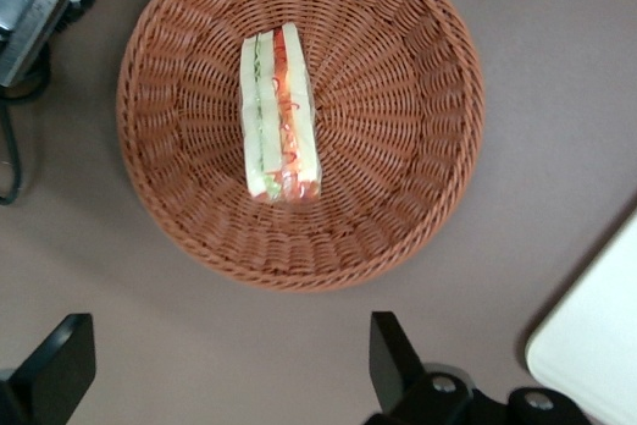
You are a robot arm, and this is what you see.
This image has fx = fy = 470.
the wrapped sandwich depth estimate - 31.6 cm
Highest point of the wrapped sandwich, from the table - 12.9 cm
